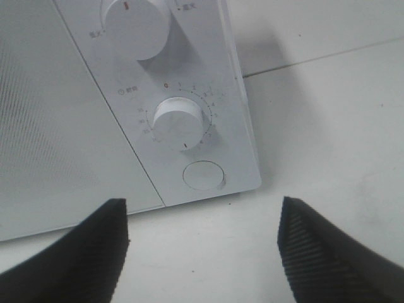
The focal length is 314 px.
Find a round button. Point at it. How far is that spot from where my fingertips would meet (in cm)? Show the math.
Where the fingertips would meet: at (202, 220), depth ~ 12.0 cm
Round button: at (204, 175), depth ~ 27.6 cm
Forward = object depth - fingertip depth = 27.6 - 12.0 = 15.6 cm
Right of the fingertips ~ 0.2 cm
Down from the fingertips ~ 0.1 cm
Straight-line distance = sqrt(forward**2 + right**2 + down**2) = sqrt(15.6**2 + 0.2**2 + 0.1**2) = 15.6 cm
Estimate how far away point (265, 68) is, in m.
0.509
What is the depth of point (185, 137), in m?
0.231
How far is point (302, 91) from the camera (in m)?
0.431
